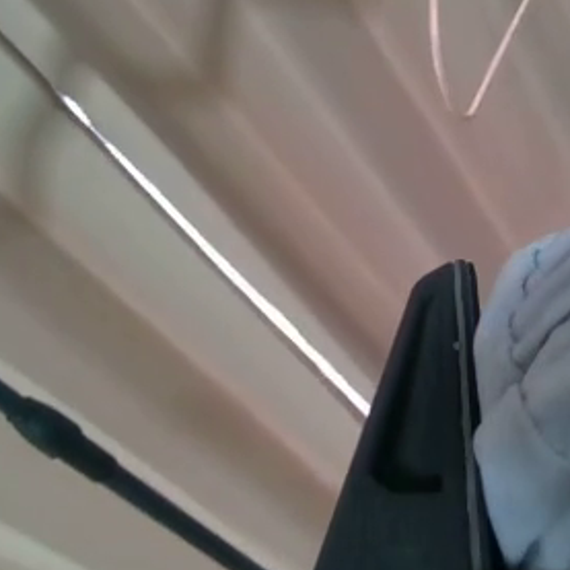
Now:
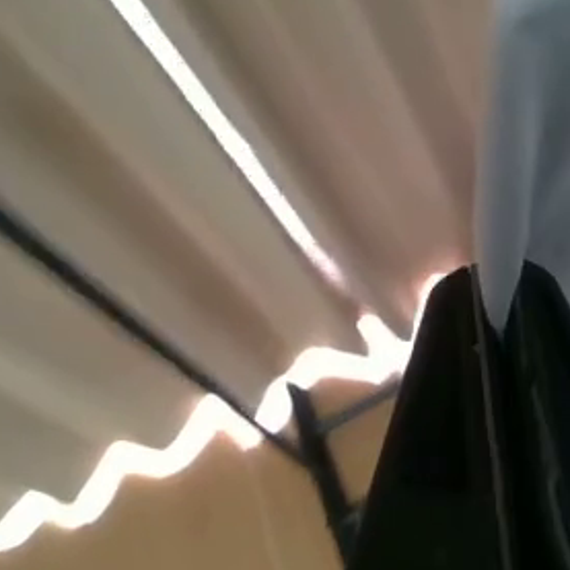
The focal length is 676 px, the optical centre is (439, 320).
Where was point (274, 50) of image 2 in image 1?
[391, 330]
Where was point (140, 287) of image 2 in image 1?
[283, 542]
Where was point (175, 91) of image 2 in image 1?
[310, 377]
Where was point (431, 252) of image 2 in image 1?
hidden
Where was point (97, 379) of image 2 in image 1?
out of view
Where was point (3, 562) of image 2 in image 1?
out of view
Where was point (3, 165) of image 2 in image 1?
[173, 454]
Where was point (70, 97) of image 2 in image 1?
[226, 391]
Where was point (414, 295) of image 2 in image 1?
hidden
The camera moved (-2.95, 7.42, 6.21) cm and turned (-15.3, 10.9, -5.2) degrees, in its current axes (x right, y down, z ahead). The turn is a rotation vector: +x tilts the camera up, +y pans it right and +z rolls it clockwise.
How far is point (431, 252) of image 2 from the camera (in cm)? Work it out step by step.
Same point in image 1: hidden, so can't triangulate
Depth by eye ≈ 106.8 cm
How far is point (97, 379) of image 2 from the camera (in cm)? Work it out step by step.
Same point in image 1: out of view, so can't triangulate
Depth by eye ≈ 97.7 cm
